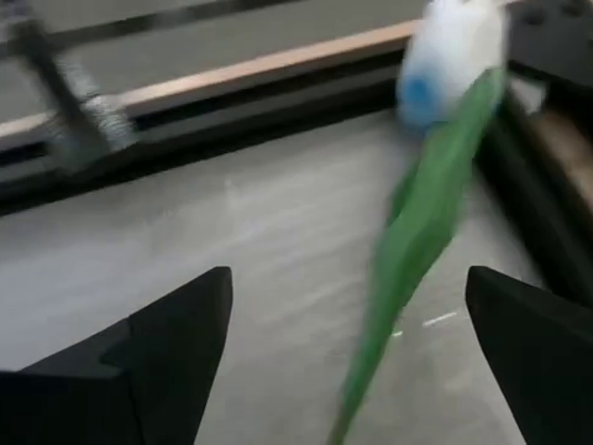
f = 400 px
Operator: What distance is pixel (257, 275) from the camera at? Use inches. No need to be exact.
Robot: 6 in
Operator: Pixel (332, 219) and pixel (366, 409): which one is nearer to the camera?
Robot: pixel (366, 409)
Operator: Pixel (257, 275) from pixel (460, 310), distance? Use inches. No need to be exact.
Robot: 3 in
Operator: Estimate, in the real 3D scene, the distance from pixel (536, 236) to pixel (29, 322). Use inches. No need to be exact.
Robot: 7 in
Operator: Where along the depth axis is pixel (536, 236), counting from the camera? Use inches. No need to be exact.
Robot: 6 in
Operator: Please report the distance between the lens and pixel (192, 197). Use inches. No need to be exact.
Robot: 6 in
